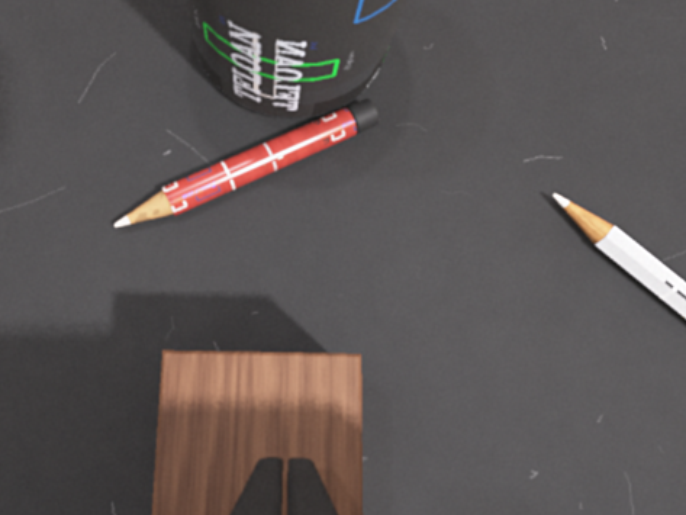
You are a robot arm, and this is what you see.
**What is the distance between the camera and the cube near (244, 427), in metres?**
0.137

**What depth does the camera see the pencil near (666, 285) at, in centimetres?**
20.6

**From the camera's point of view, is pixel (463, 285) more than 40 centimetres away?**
No

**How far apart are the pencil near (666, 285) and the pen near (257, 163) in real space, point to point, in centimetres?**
14.7

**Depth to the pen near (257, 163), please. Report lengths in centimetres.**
19.3

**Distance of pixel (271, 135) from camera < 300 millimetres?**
Yes

